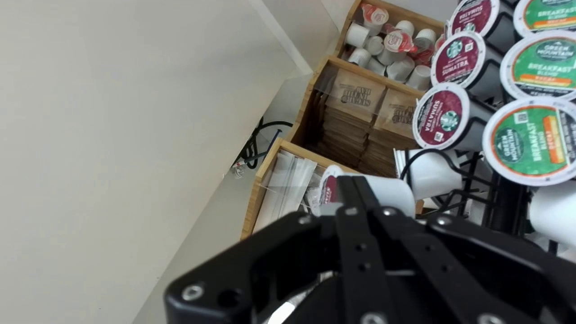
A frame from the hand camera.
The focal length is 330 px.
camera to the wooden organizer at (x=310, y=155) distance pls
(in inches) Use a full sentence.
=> The wooden organizer at (x=310, y=155) has a depth from the camera of 14.2 inches.
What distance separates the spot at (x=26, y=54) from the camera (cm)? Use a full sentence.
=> The z-distance from the camera to the spot at (x=26, y=54) is 28.5 centimeters.
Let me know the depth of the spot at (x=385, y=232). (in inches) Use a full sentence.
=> The spot at (x=385, y=232) lies at roughly 4.5 inches from the camera.
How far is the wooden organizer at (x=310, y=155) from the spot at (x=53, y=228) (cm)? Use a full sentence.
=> A straight line from the wooden organizer at (x=310, y=155) to the spot at (x=53, y=228) would be 25.6 centimeters long.
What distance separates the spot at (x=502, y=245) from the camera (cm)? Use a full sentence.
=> The distance from the camera to the spot at (x=502, y=245) is 10.5 centimeters.
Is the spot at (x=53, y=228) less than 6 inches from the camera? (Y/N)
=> N
